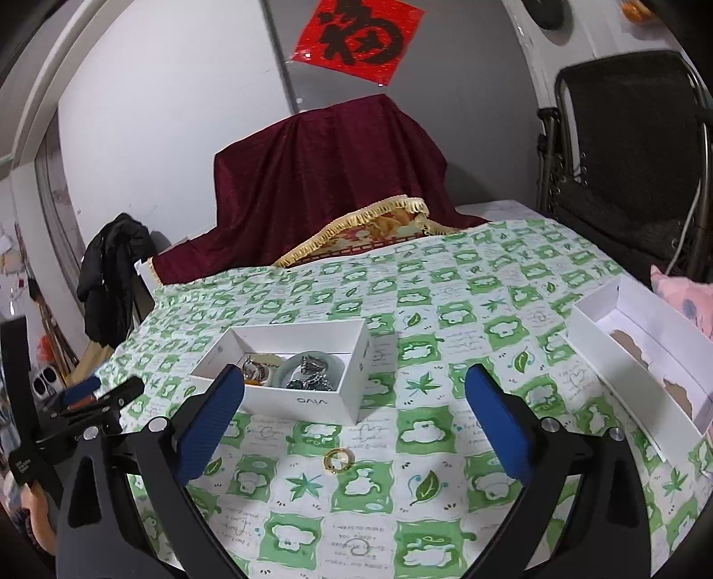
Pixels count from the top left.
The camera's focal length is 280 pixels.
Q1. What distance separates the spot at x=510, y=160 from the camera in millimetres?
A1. 680 millimetres.

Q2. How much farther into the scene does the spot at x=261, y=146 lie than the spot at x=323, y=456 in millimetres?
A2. 280 millimetres.

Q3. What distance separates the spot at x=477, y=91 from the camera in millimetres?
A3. 598 millimetres.

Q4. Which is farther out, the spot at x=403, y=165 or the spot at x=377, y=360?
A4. The spot at x=403, y=165.

